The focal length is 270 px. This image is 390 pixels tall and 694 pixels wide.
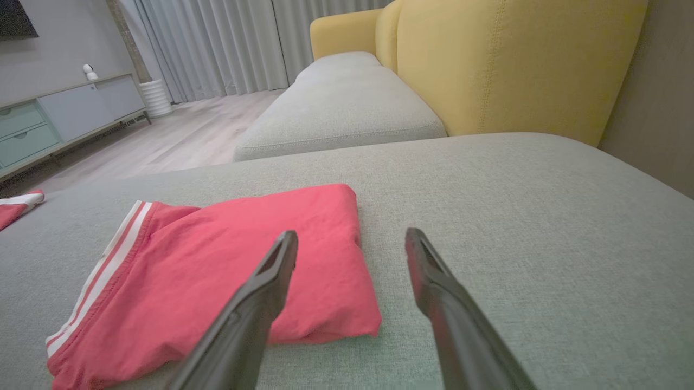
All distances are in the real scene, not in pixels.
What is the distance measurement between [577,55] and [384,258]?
22.73 inches

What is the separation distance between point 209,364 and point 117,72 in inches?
152.98

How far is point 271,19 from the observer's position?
10.306ft

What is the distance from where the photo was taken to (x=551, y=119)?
0.544m

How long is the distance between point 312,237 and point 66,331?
185mm

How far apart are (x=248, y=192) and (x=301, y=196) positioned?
0.115 meters

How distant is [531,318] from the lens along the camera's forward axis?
0.176 m

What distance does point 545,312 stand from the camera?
0.178 metres

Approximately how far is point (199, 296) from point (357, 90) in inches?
34.18

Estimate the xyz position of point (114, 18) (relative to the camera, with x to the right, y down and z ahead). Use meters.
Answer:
(-2.432, -2.068, 2.628)

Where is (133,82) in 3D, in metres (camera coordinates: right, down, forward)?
(-2.084, -1.309, 2.525)

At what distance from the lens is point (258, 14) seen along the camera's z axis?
311.4 centimetres

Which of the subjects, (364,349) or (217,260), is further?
(217,260)

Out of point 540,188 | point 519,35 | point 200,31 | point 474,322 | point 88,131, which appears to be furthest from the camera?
point 200,31

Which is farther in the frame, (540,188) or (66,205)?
(66,205)

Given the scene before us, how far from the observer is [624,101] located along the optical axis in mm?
516

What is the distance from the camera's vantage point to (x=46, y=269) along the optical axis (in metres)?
0.269

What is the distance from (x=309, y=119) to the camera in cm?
70.6

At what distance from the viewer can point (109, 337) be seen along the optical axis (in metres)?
0.173

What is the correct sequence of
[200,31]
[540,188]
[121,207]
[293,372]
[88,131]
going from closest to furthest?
[293,372] < [540,188] < [121,207] < [88,131] < [200,31]

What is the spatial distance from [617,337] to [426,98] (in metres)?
0.860

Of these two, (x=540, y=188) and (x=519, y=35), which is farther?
(x=519, y=35)

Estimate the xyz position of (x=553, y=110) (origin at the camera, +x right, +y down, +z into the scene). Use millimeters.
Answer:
(422, -217, 534)
